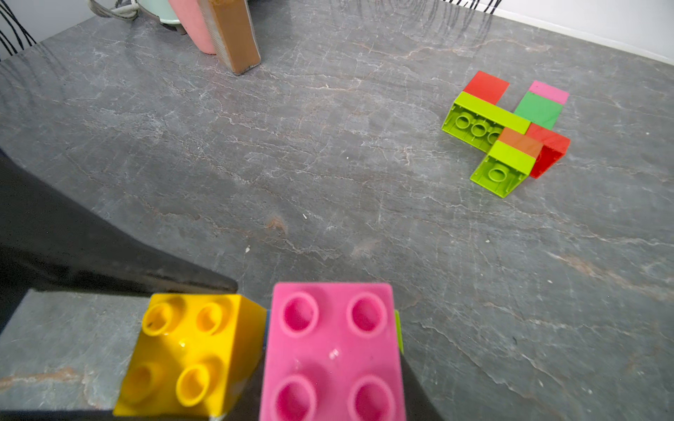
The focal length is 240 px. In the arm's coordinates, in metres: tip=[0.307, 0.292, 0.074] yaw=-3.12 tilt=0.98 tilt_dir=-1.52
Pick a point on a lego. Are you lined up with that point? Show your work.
Lego: at (333, 376)
Spot straight below the gripper: (331, 343)
Offset right in the image: about 0.002 m
Offset up in the image: about -0.007 m
Image right, in the arm's axes = (cos(yaw), sin(yaw)) = (cos(-3.12), sin(-3.12)) = (-1.000, -0.022)
Image up, in the arm's axes = (-sin(yaw), cos(yaw)) = (0.022, -1.000)
Move = offset right * image right + offset up * image up = 0.002 * (-1.000, -0.022) + (-0.007) * (0.022, -1.000) = (-0.002, 0.007) m
New position = tip + move = (0.307, 0.292) + (-0.002, 0.007) = (0.305, 0.299) m
Distance to move = sqrt((-0.002)^2 + 0.007^2) = 0.007 m
Lined up (within 0.02 m)? 0.007 < 0.02, so yes
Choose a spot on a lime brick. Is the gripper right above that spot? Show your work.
Lime brick: at (476, 120)
Spot straight below the gripper: (331, 343)
Offset right in the image: about 0.134 m
Offset up in the image: about 0.179 m
Image right, in the arm's axes = (cos(yaw), sin(yaw)) = (cos(-3.12), sin(-3.12)) = (-1.000, -0.022)
Image up, in the arm's axes = (-sin(yaw), cos(yaw)) = (0.022, -1.000)
Move = offset right * image right + offset up * image up = 0.134 * (-1.000, -0.022) + 0.179 * (0.022, -1.000) = (-0.130, -0.182) m
New position = tip + move = (0.307, 0.292) + (-0.130, -0.182) = (0.177, 0.110) m
Distance to move = sqrt((-0.130)^2 + (-0.182)^2) = 0.224 m
Lined up (within 0.02 m)? 0.224 >= 0.02, so no
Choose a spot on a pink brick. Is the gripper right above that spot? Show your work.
Pink brick: at (539, 88)
Spot straight below the gripper: (331, 343)
Offset right in the image: about 0.195 m
Offset up in the image: about 0.205 m
Image right, in the arm's axes = (cos(yaw), sin(yaw)) = (cos(-3.12), sin(-3.12)) = (-1.000, -0.022)
Image up, in the arm's axes = (-sin(yaw), cos(yaw)) = (0.022, -1.000)
Move = offset right * image right + offset up * image up = 0.195 * (-1.000, -0.022) + 0.205 * (0.022, -1.000) = (-0.190, -0.209) m
New position = tip + move = (0.307, 0.292) + (-0.190, -0.209) = (0.117, 0.083) m
Distance to move = sqrt((-0.190)^2 + (-0.209)^2) = 0.282 m
Lined up (within 0.02 m)? 0.282 >= 0.02, so no
